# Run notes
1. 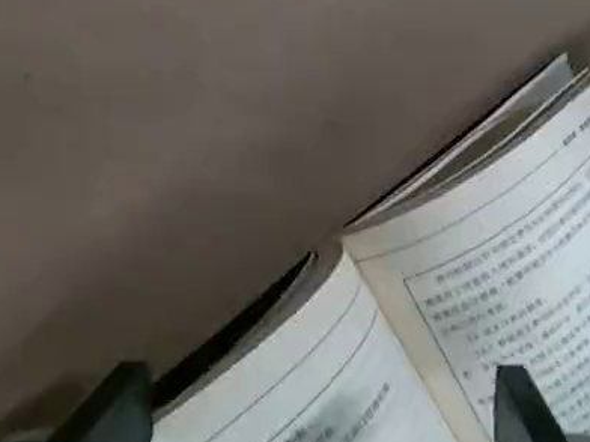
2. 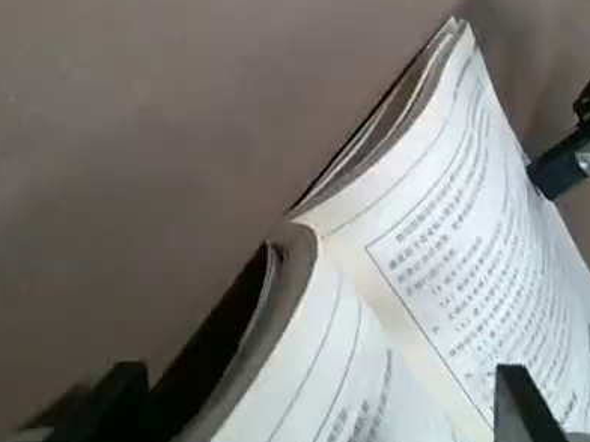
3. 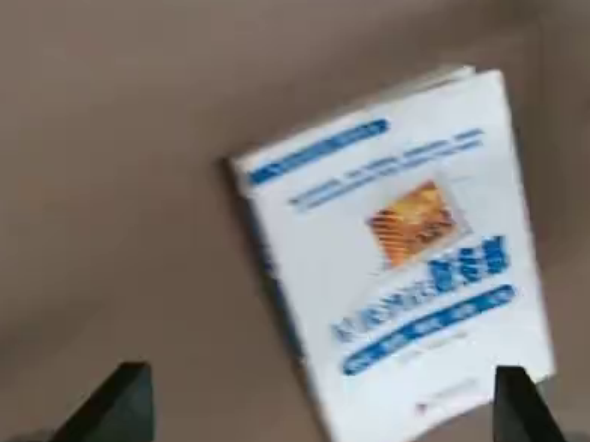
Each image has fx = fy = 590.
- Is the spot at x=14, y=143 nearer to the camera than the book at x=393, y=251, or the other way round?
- The spot at x=14, y=143
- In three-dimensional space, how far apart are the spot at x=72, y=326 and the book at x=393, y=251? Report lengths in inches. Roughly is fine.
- 7 in
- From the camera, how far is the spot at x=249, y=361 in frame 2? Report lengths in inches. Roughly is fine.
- 6 in
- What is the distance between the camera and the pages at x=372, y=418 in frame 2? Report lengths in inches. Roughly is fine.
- 7 in
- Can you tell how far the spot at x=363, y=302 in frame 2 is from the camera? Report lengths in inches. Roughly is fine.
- 8 in
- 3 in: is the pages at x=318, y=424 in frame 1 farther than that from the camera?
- Yes
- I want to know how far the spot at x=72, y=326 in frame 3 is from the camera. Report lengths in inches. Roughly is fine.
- 12 in
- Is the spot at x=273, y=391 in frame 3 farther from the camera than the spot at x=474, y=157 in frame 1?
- Yes
